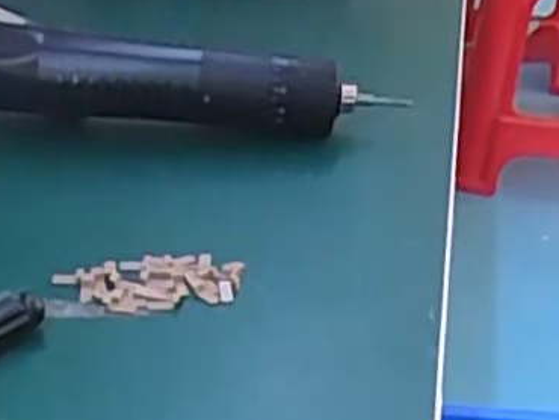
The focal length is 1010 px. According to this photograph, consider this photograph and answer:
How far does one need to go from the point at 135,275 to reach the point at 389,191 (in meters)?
0.128

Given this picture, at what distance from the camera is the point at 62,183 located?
44.6cm

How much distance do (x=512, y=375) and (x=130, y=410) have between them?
4.798ft

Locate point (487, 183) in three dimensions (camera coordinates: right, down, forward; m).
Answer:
(0.366, -0.045, 1.823)

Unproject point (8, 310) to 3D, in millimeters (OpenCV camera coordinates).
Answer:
(-93, 34, 343)

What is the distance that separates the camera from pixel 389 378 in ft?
1.131

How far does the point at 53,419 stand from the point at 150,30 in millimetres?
421

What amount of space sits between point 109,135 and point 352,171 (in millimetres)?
114

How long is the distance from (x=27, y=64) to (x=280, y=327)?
180 mm

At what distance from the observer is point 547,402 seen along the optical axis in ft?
5.443

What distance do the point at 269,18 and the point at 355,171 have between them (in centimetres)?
24.3

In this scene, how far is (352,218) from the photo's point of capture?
0.428 metres

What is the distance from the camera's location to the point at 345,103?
47.3 cm

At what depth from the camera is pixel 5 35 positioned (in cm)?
45.6

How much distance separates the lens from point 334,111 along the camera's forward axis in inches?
18.60

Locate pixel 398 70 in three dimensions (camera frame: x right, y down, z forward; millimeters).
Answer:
(86, -101, 761)

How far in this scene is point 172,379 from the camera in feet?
1.109

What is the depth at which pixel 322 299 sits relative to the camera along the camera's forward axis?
37.9 cm
